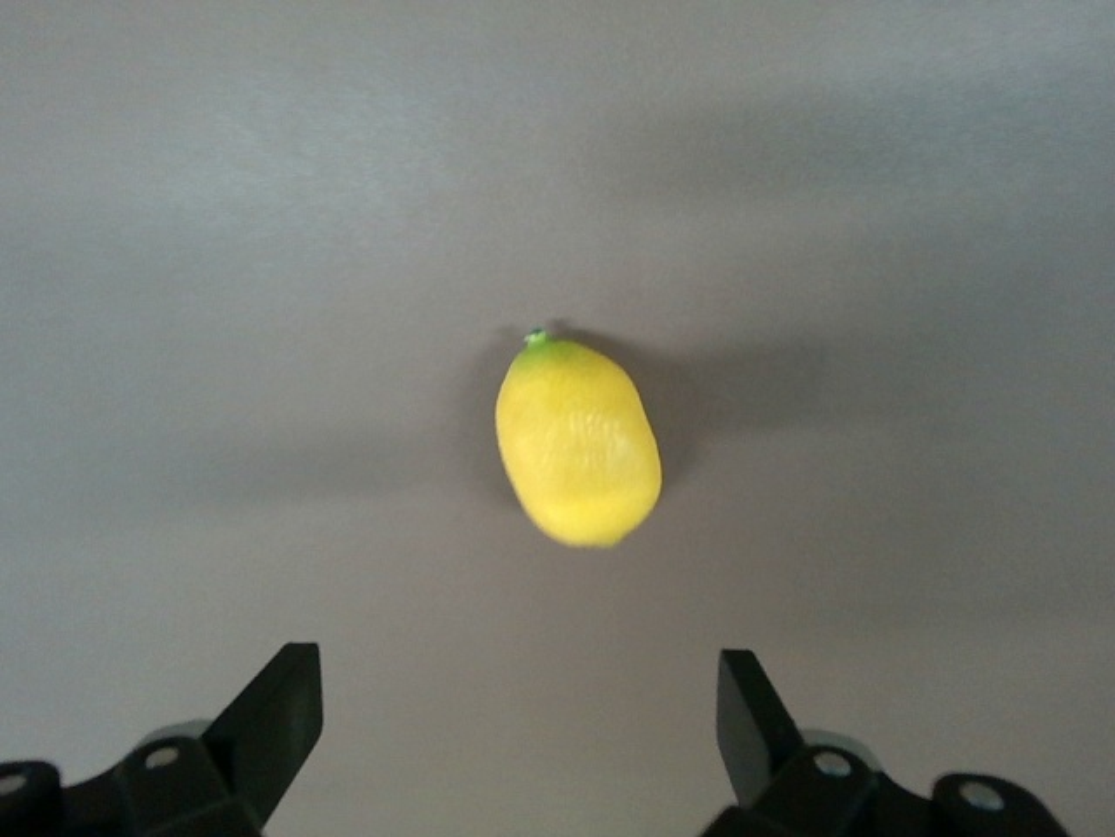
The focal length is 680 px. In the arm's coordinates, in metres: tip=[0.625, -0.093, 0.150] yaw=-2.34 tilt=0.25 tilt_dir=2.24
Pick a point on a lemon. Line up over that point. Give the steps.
Lemon: at (579, 449)
Spot straight below the gripper: (544, 497)
Gap right in the picture ≈ 0.014 m
Gap up in the picture ≈ 0.020 m
Picture right, in the arm's axes = (cos(yaw), sin(yaw)) = (cos(-2.34), sin(-2.34)) = (-0.696, -0.718)
Picture up, in the arm's axes = (-sin(yaw), cos(yaw)) = (0.718, -0.696)
Move = gap right · picture right + gap up · picture up = 0.014 · (-0.696, -0.718) + 0.020 · (0.718, -0.696) = (0.005, -0.024) m
Target = tip + move = (0.625, -0.093) + (0.005, -0.024) = (0.630, -0.117) m
Distance to move = √(0.005² + (-0.024)²) = 0.025 m
Lined up before the move (within 0.02 m)? 0.025 ≥ 0.02, so no
